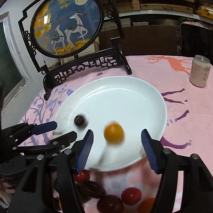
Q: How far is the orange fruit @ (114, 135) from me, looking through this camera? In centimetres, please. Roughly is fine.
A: 16 cm
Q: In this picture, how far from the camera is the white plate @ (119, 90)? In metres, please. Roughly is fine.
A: 0.28 m
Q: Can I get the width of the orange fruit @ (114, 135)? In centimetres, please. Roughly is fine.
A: 4 cm
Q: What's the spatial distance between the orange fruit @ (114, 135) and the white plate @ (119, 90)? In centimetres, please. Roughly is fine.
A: 15 cm
